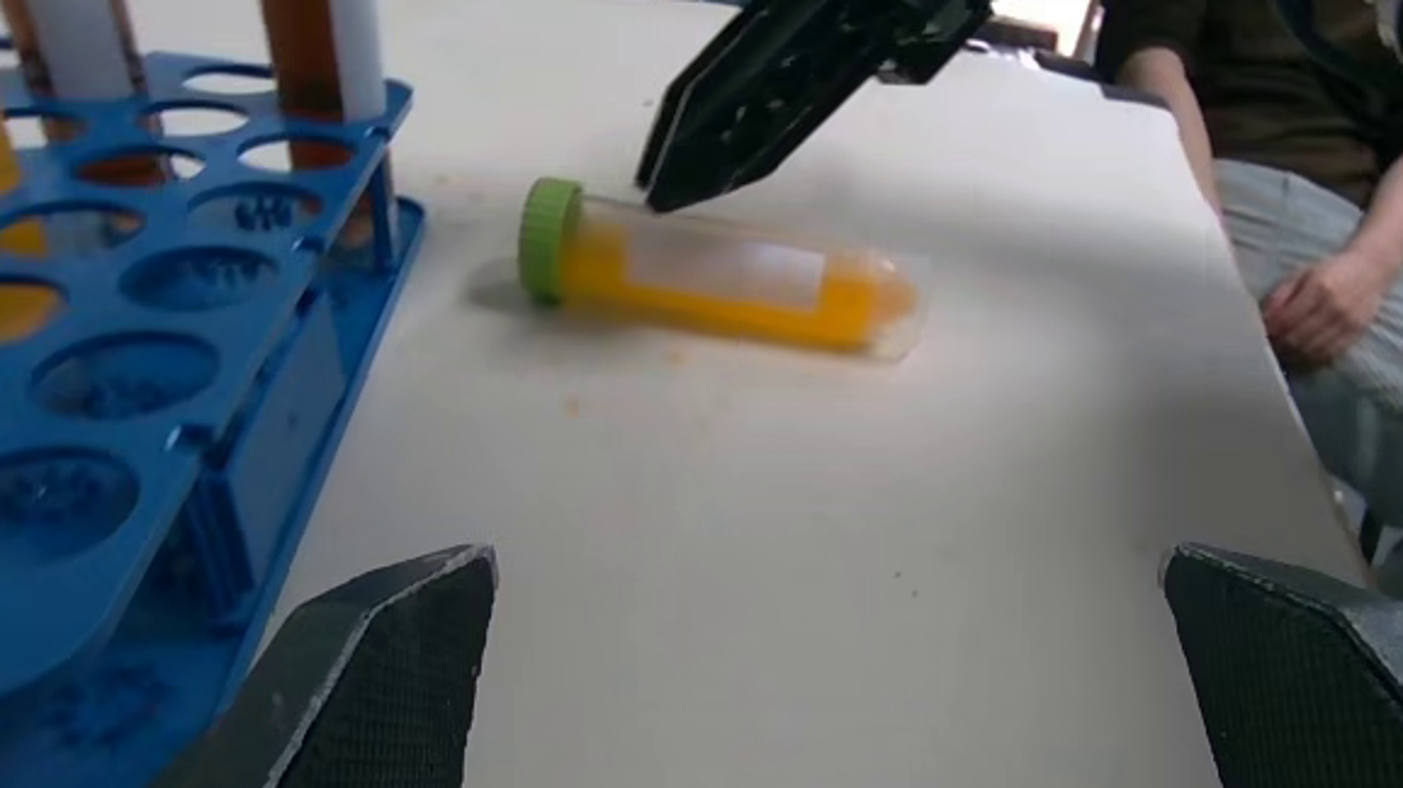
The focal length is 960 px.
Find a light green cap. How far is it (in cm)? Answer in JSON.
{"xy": [553, 205], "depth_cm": 26.6}
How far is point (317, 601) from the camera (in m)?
0.076
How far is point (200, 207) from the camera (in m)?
0.217
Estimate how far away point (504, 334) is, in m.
0.267
